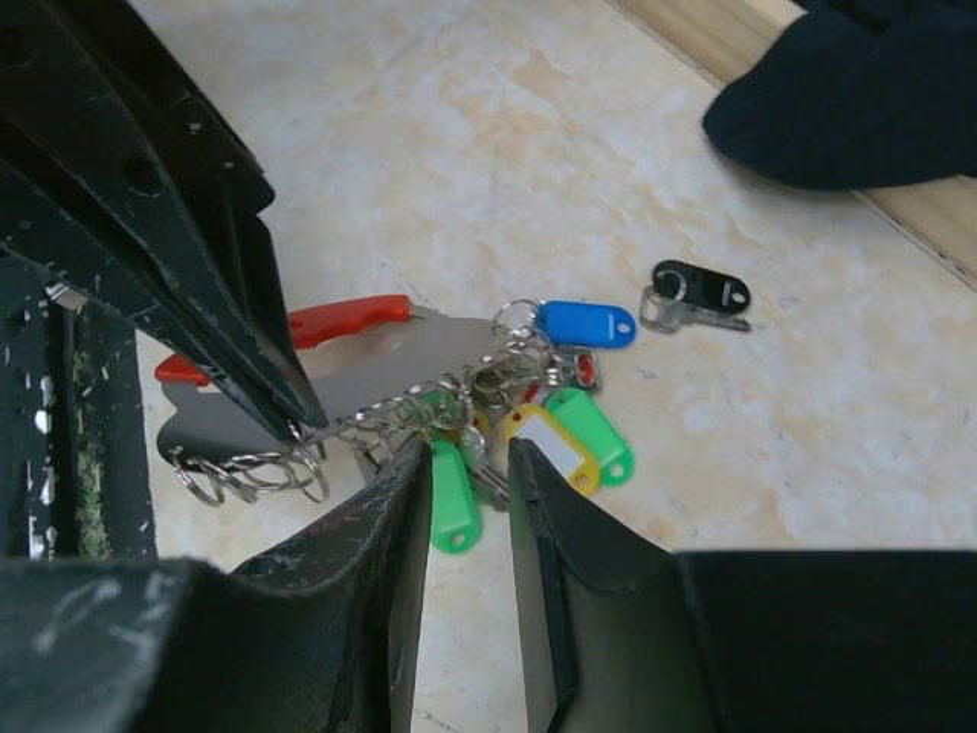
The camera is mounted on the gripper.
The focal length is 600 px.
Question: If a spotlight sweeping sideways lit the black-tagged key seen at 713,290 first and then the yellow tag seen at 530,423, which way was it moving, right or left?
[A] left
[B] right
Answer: A

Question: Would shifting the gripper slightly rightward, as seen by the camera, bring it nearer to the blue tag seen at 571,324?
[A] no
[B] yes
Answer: B

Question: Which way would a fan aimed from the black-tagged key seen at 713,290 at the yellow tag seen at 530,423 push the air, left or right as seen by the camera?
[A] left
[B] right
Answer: A

